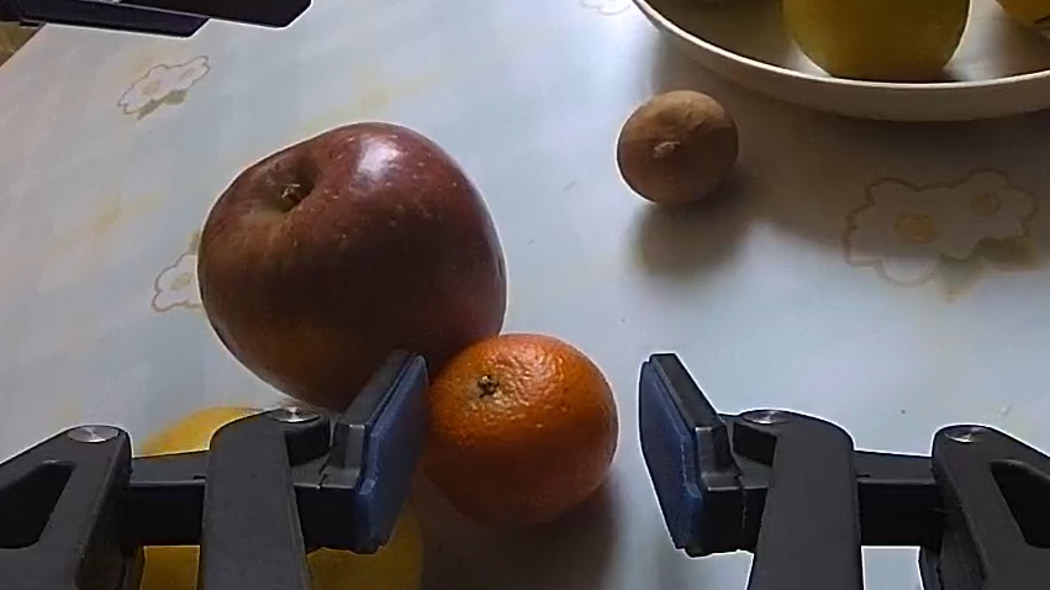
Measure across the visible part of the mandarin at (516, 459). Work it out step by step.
Physical size ≈ 3.1 cm
Edge pixels: (508, 527), (532, 334)
Apparent size = √((532 − 508)² + (527 − 334)²) = 194 px
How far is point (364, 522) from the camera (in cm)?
9.3
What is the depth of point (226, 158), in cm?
31.1
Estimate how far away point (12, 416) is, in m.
0.25
